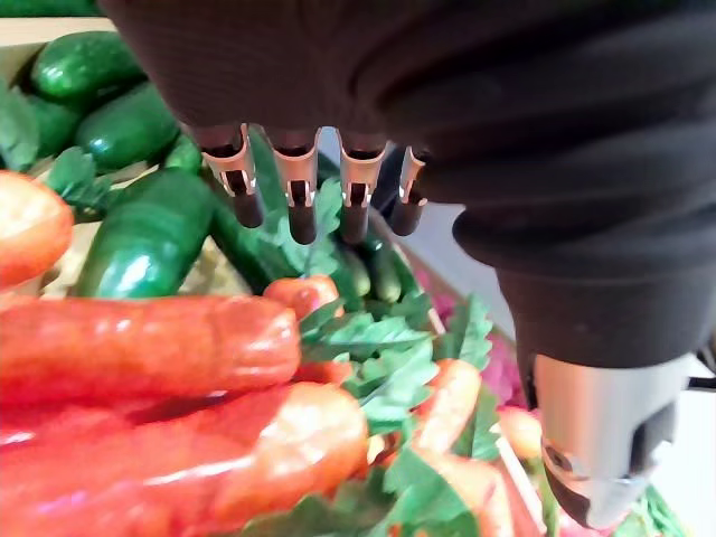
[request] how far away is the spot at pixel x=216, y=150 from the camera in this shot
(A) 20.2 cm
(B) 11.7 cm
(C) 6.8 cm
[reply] B
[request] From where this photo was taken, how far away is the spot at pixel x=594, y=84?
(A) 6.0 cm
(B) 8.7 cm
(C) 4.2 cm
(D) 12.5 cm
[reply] C
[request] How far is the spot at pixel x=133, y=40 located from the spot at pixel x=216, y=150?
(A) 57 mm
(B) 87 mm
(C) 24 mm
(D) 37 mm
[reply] A
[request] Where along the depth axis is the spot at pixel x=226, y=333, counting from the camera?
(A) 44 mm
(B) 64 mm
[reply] B
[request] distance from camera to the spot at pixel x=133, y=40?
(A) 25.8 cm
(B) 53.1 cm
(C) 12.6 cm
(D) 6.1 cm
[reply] D
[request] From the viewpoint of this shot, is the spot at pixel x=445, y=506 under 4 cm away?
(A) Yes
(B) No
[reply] B
